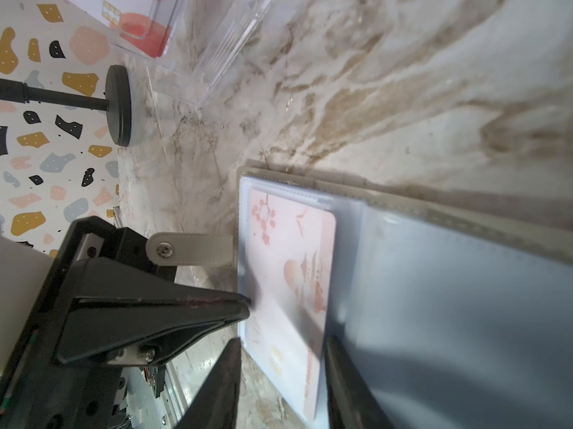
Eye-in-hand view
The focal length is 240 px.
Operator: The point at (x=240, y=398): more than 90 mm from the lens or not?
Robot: yep
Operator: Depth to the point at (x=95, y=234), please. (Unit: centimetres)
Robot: 14.4 cm.
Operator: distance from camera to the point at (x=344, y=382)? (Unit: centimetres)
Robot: The point at (x=344, y=382) sits about 7.1 cm away.
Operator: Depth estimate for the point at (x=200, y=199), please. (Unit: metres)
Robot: About 0.191 m from the camera.
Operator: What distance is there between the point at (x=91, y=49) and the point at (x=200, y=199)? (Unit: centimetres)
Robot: Around 46.8 cm.
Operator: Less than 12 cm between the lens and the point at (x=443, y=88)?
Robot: yep
